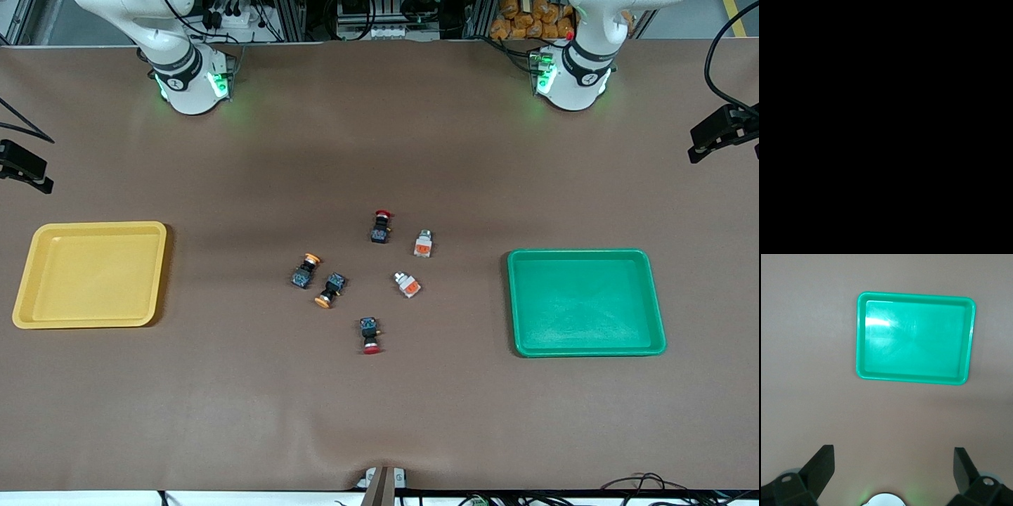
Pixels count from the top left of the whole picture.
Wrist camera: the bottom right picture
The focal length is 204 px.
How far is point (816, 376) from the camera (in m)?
0.645
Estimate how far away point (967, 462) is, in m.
0.126
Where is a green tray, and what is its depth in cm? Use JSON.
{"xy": [916, 338], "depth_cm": 61.5}
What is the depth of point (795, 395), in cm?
65.9
